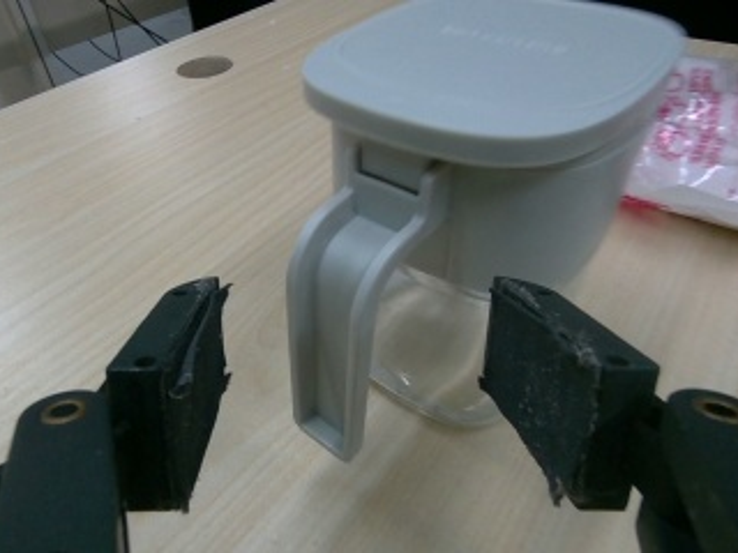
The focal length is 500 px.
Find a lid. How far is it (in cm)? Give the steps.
Pixel: (501, 84)
Endpoints: (305, 82), (660, 82)
Apparent span = 660 - 305 = 355 px
Real span ≈ 7.5 cm
Depth = focal length * real span / apparent span = 500 * 7.5 / 355 = 10.6 cm
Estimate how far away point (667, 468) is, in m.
0.06
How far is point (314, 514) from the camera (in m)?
0.15
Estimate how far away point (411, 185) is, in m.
0.11
